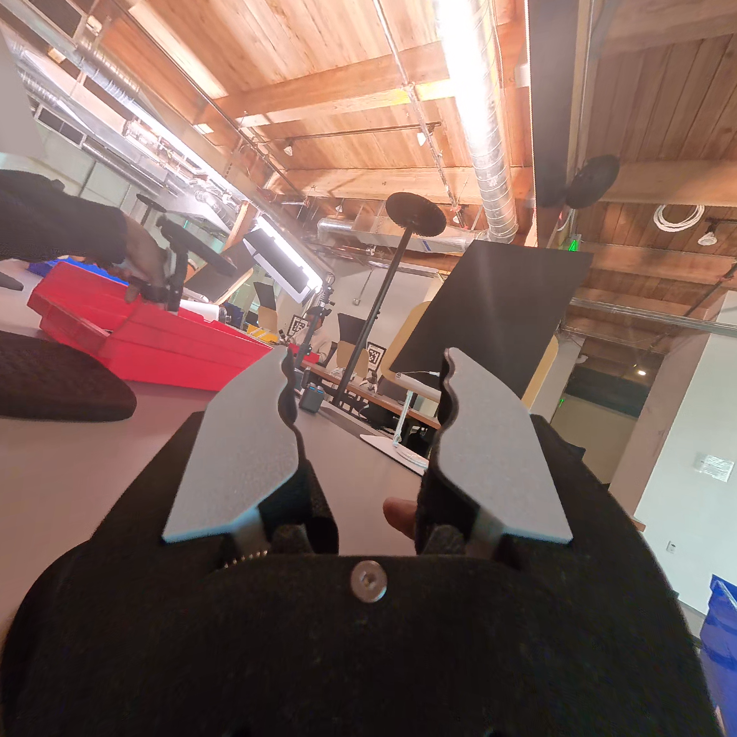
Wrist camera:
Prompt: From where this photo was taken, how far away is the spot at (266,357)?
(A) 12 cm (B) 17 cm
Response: A

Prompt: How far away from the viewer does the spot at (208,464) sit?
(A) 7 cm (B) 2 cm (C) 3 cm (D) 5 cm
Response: A

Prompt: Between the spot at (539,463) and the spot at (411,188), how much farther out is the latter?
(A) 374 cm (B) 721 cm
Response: A

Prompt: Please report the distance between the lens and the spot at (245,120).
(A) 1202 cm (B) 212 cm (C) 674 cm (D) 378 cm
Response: D

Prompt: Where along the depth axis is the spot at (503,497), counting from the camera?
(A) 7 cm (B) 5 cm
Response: A

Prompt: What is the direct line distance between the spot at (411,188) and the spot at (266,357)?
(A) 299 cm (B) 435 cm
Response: B

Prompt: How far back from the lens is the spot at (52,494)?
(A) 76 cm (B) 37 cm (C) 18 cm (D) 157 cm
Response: C

